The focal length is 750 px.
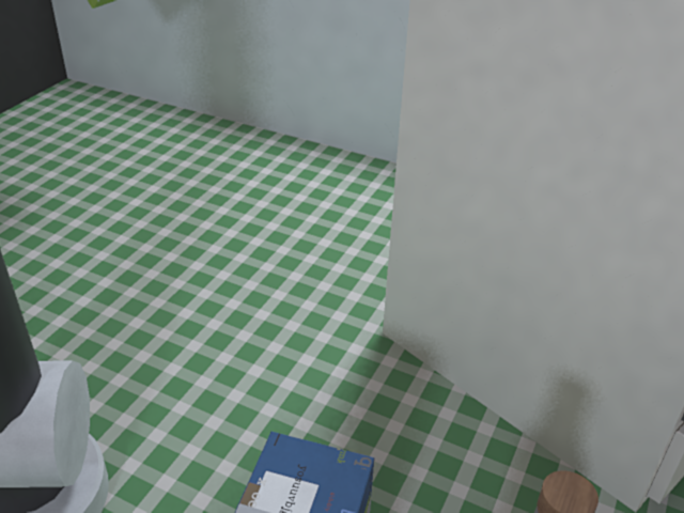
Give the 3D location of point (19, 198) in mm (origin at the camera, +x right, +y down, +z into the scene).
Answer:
(-467, -85, 1061)

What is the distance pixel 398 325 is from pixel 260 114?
54.5 cm

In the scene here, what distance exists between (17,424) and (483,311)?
16.60 inches

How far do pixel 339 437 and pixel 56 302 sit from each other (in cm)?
39.0

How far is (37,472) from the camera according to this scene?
1.856 ft

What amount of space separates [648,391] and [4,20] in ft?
3.70

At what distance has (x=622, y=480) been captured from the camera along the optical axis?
2.232ft

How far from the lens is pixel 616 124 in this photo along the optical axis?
541mm

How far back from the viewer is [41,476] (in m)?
0.57

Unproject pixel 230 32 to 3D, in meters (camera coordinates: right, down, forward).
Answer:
(-0.176, -0.352, 1.170)

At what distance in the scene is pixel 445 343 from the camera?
0.78 metres

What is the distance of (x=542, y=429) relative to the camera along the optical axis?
729mm

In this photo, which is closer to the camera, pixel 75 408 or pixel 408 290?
pixel 75 408

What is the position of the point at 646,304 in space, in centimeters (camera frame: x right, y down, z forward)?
(23.2, 3.6, 58.5)

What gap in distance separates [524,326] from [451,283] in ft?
0.28

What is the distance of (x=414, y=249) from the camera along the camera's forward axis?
758mm

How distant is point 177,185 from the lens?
1098 millimetres

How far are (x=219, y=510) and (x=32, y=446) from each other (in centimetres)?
18.7

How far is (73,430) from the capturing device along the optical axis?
60.8 cm
